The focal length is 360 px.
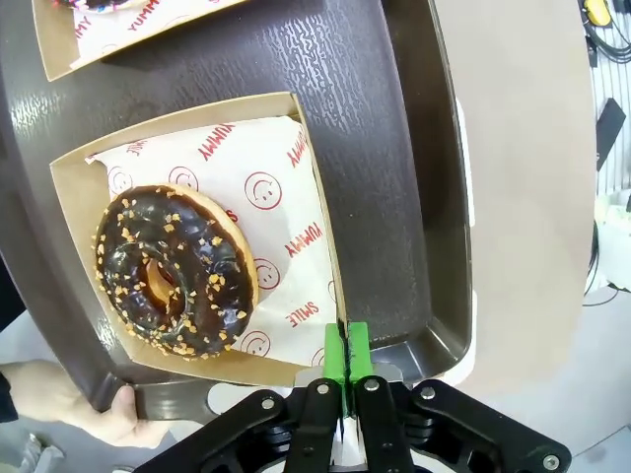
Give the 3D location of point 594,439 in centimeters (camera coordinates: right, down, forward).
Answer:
(258.1, 182.5, 216.9)

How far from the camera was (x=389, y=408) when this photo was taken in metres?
0.09

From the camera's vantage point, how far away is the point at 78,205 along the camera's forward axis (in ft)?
0.64

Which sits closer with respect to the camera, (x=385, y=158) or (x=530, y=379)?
(x=385, y=158)

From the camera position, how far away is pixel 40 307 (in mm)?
212

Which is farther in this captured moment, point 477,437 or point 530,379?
point 530,379

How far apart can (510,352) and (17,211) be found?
0.69 m

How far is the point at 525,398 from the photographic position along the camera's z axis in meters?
1.74

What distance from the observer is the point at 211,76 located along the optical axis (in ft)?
0.62

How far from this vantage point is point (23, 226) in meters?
0.21

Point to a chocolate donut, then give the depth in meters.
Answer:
(176, 270), 0.161 meters

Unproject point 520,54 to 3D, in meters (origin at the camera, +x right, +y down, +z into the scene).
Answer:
(0.256, -0.232, 0.350)

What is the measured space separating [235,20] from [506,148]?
1.195 feet

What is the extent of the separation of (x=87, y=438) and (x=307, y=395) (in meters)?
2.91

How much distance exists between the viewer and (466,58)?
1.164ft

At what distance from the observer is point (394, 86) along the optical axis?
0.19 m

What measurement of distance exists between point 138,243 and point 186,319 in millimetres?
45

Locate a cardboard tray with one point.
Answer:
(297, 187)

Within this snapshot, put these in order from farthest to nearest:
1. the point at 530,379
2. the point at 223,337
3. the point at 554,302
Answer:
the point at 530,379
the point at 554,302
the point at 223,337
